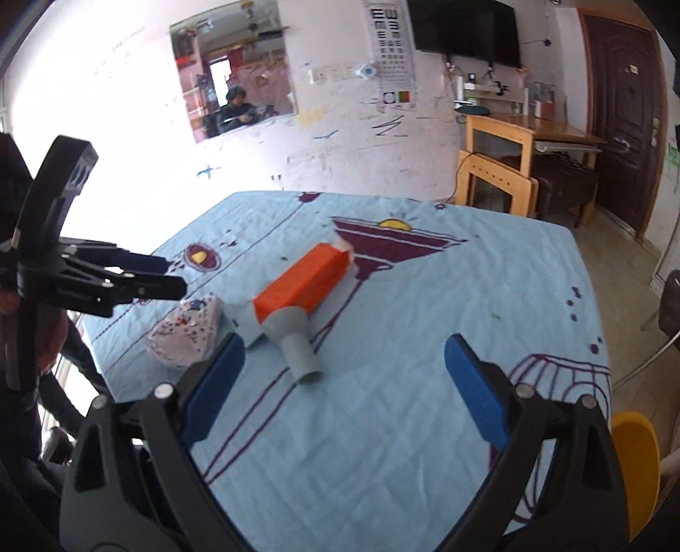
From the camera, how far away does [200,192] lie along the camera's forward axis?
131.2 centimetres

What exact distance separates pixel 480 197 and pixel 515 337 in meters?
1.911

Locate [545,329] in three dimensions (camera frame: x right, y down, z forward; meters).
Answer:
(0.153, 0.046, 0.153)

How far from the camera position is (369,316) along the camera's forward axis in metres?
0.196

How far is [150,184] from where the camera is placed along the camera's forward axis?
1157 millimetres

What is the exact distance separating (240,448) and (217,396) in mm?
77

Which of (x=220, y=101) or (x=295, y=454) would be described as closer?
(x=295, y=454)

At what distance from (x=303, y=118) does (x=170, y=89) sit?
0.796 m

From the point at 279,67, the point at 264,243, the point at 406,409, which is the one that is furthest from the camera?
the point at 279,67

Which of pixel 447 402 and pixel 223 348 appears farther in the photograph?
pixel 447 402

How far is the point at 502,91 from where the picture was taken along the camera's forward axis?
4.218 feet

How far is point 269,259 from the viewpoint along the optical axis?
27.6 cm

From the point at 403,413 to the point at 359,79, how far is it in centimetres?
154.3

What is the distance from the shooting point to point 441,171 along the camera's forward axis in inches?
64.17

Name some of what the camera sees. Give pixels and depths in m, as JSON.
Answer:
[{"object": "bench", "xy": [559, 180], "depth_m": 1.026}, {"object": "grey bottle", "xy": [296, 336], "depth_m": 0.170}, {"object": "pale paper", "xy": [251, 323], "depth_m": 0.202}]

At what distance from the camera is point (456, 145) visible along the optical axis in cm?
153.1

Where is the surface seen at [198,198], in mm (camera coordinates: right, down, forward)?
(-858, -410, 1329)

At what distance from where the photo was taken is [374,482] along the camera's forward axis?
0.102 m
